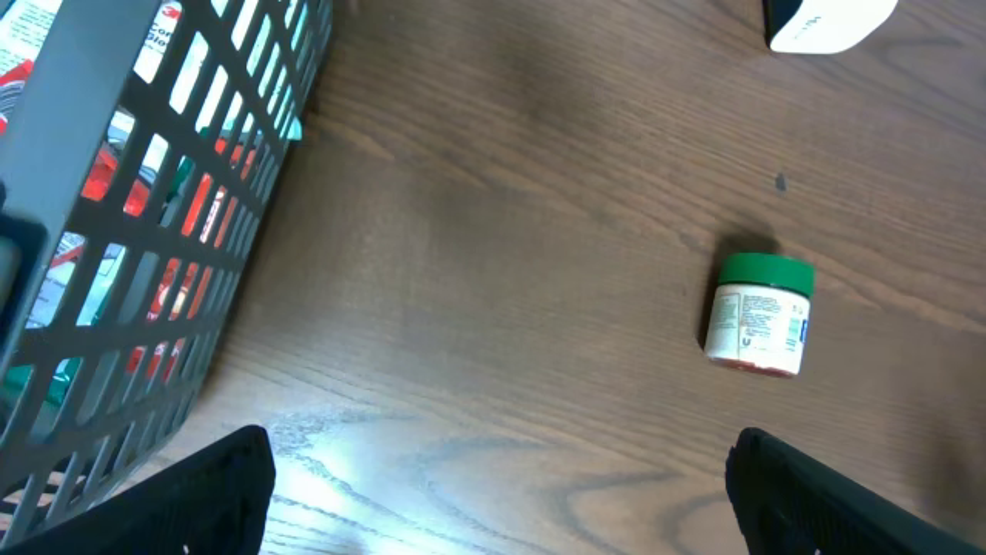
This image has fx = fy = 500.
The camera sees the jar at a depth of 36.0 cm.
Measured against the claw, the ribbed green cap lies right.
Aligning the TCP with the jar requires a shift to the right.
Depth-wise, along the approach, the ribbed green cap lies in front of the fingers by 25.8 cm.
